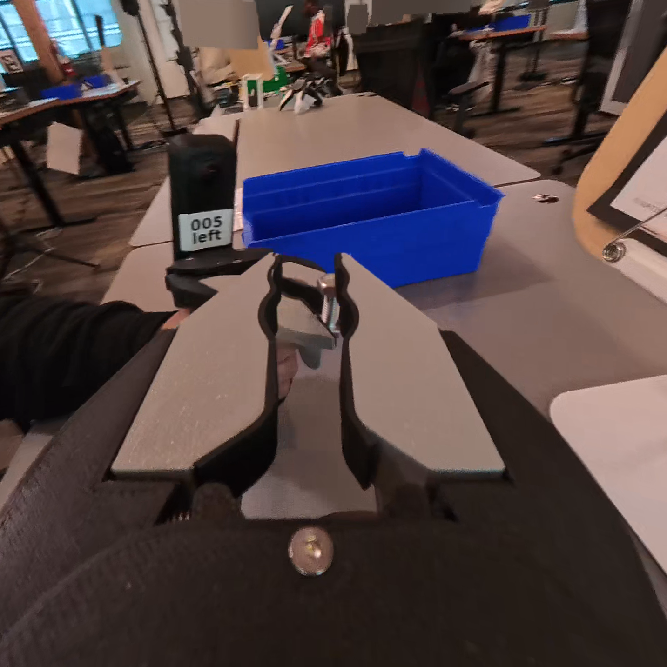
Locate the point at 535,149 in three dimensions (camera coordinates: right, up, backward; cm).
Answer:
(161.3, 150.2, -296.8)

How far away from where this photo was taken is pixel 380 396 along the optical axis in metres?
0.079

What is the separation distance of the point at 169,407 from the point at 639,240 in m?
0.259

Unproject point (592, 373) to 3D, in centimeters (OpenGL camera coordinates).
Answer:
(22.3, -3.1, -34.8)

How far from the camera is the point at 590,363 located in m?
0.356

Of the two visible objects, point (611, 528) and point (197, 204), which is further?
point (197, 204)

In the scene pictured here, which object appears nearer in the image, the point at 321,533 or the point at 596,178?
the point at 321,533

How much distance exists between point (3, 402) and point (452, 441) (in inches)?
16.03

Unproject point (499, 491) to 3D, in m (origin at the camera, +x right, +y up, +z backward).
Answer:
(0.026, -0.025, -0.066)

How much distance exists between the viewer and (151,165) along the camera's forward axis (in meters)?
3.710

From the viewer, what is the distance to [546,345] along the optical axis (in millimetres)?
377

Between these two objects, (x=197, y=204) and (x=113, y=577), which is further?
(x=197, y=204)

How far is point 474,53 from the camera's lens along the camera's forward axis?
149.01 inches

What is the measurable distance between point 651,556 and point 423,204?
0.474 metres

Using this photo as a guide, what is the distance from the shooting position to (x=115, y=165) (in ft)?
11.812

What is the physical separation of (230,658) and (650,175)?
288mm

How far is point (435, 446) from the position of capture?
0.071 metres

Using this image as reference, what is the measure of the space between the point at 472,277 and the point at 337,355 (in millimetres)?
207

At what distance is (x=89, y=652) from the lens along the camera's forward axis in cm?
4.4

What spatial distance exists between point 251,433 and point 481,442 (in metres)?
0.042

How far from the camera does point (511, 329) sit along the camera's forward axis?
1.301 feet
